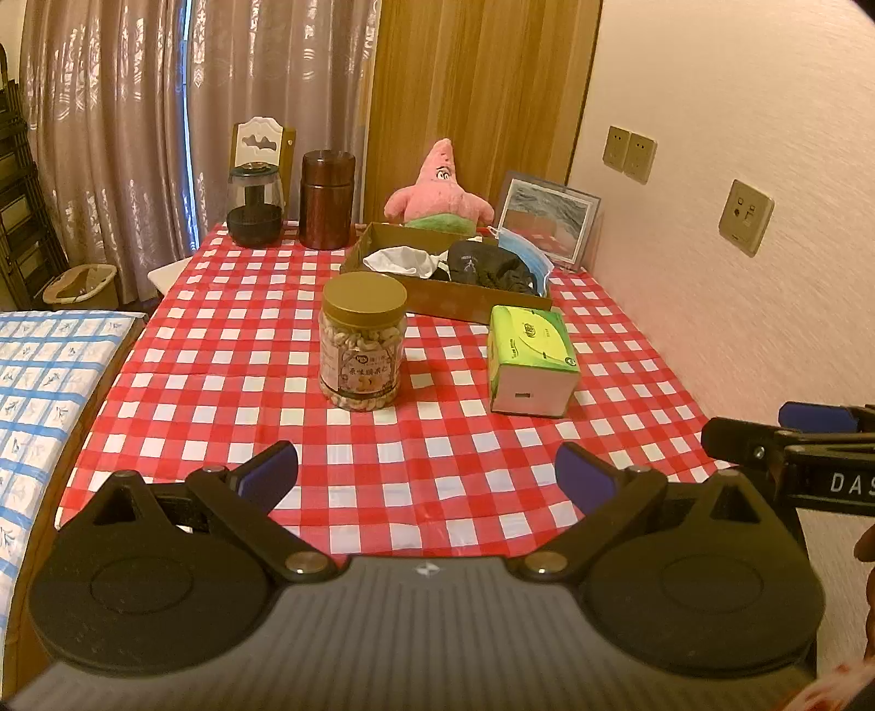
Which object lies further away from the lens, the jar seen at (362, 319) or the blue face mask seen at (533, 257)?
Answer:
The blue face mask
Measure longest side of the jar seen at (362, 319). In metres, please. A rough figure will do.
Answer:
0.16 m
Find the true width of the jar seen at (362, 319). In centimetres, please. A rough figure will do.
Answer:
9 cm
